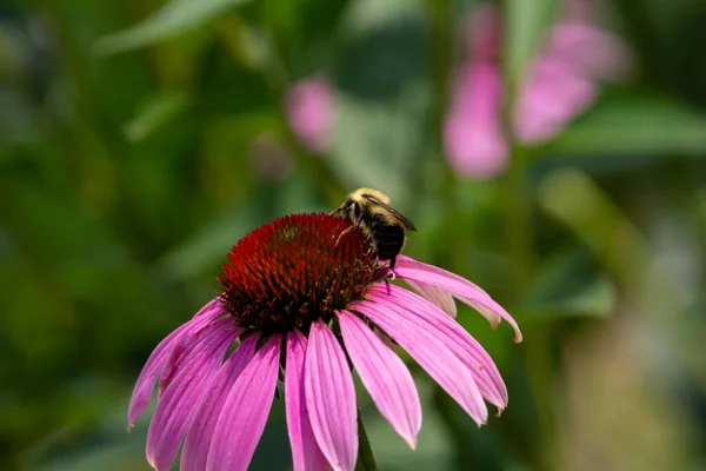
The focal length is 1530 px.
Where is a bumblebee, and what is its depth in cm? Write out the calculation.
Location: (375, 221)
Edges: (348, 194), (401, 247)
Size in the image = √((401 - 348)² + (247 - 194)²) = 75 px
Actual size ≈ 1.5 cm
Distance from the camera = focal length × actual size / size in the image = 1530 × 1.5 / 75 = 30.6 cm
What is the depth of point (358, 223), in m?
0.32
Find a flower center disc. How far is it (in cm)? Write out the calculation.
Location: (297, 272)
Edges: (222, 297), (371, 247)
Size in the image = √((371 - 222)² + (297 - 247)²) = 157 px
Actual size ≈ 3.2 cm
Distance from the camera = focal length × actual size / size in the image = 1530 × 3.2 / 157 = 31.2 cm
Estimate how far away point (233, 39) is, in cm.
45.5
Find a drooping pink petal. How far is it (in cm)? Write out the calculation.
Location: (450, 339)
Edges: (390, 286), (506, 391)
Size in the image = √((506 - 390)² + (391 - 286)²) = 156 px
Actual size ≈ 3.0 cm
Distance from the camera = focal length × actual size / size in the image = 1530 × 3.0 / 156 = 29.4 cm
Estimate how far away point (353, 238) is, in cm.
31.6
